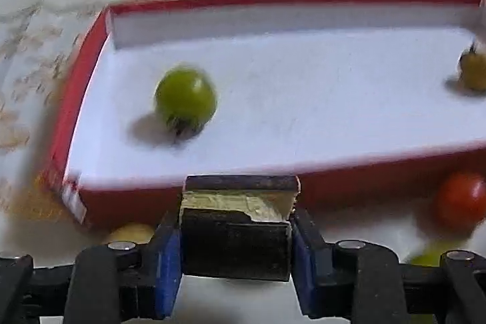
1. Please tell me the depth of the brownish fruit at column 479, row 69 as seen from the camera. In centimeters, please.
Estimated at 30.1 centimeters.
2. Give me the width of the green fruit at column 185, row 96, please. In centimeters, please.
That'd be about 3.6 centimeters.
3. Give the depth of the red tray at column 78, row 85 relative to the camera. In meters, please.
Looks like 0.275 meters.
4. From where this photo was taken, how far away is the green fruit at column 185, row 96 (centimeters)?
That's 26.5 centimeters.
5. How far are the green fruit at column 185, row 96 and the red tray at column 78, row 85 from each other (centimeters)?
6.4 centimeters or so.
